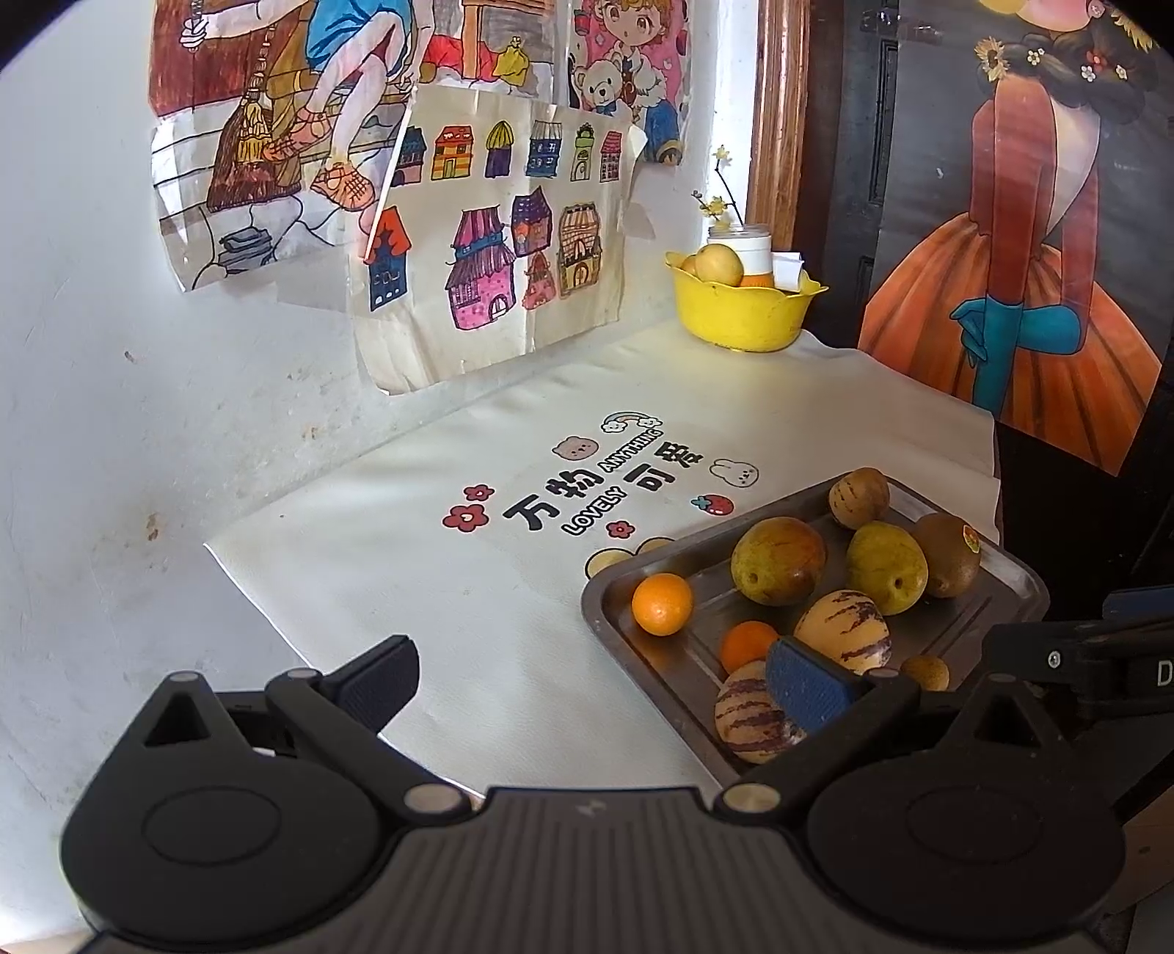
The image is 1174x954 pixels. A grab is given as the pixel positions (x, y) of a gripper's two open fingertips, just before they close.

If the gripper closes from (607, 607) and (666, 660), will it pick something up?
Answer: No

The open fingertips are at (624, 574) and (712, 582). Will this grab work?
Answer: No

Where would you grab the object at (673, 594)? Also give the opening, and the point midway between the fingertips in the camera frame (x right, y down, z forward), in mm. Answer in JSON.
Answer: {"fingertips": [[613, 610], [708, 627]], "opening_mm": 53, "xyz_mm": [38, 60, 294]}

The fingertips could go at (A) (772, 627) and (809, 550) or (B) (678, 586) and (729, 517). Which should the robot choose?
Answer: A

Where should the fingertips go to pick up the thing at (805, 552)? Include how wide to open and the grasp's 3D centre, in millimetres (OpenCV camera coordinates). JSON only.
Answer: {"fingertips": [[715, 557], [834, 597]], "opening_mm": 76, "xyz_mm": [108, 40, 307]}

